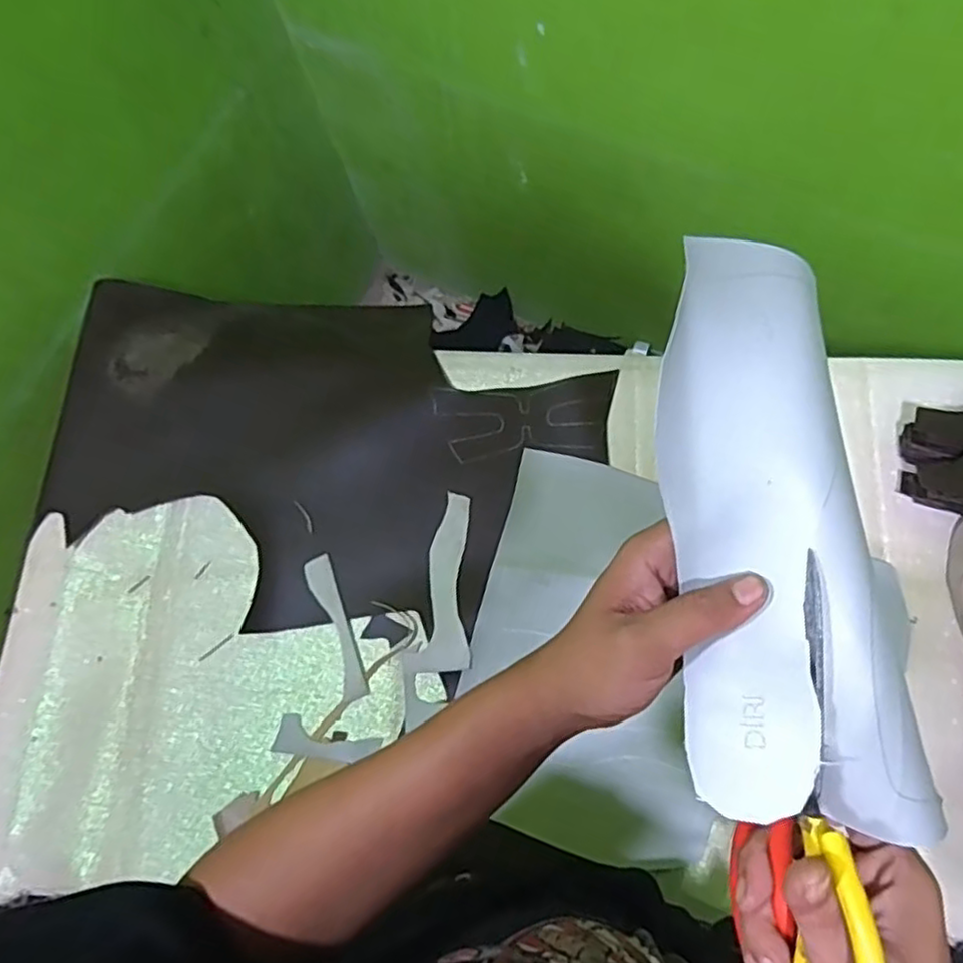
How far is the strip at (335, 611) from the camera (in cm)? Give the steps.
Edge pixels: (314, 558), (357, 699)
Actual size ≈ 16.1 cm
Apparent size = √((357 − 314)² + (699 − 558)²) = 147 px
Focal length ≈ 690 px
Depth = focal length × actual size / apparent size = 690 × 16.1 / 147 = 75.6 cm
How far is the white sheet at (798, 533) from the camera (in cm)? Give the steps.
Edge pixels: (687, 236), (829, 821)
Actual size ≈ 26.9 cm
Apparent size = √((829 − 687)² + (821 − 236)²) = 602 px
Depth = focal length × actual size / apparent size = 690 × 26.9 / 602 = 30.8 cm
